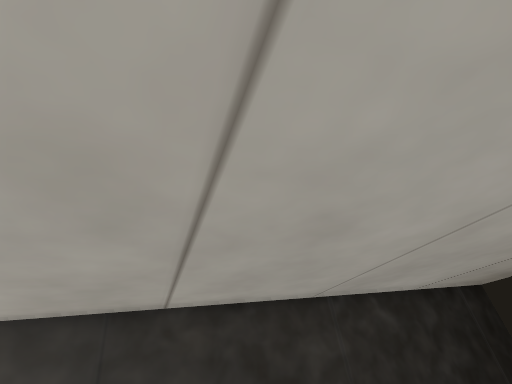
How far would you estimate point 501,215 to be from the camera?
0.860 ft

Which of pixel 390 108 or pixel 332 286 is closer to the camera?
pixel 390 108

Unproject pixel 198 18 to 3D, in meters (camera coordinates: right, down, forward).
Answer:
(-0.017, -0.051, 0.078)

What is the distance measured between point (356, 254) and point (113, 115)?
0.952 ft

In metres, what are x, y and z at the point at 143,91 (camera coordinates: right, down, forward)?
(-0.041, -0.037, 0.096)

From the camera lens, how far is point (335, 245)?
10.71 inches

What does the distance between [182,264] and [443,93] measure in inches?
9.44

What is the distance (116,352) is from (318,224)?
1.174 feet

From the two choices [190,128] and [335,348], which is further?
[335,348]

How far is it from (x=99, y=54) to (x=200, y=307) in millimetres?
436

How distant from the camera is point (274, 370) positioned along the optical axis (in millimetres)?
432

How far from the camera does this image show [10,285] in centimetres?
24.4

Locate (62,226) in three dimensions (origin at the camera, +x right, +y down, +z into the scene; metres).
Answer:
(-0.123, 0.022, 0.168)

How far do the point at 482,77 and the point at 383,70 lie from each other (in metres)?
0.047

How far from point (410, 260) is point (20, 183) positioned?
0.425 m

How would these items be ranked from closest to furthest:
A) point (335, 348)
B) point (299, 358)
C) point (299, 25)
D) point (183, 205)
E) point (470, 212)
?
point (299, 25)
point (183, 205)
point (470, 212)
point (299, 358)
point (335, 348)

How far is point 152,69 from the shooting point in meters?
0.089

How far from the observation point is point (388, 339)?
53.2 cm

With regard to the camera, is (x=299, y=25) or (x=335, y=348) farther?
(x=335, y=348)

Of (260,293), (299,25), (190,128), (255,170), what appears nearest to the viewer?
(299,25)

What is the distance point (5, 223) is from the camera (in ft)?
0.512

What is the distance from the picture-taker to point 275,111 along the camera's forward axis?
112 mm

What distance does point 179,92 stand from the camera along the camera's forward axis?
3.86 inches
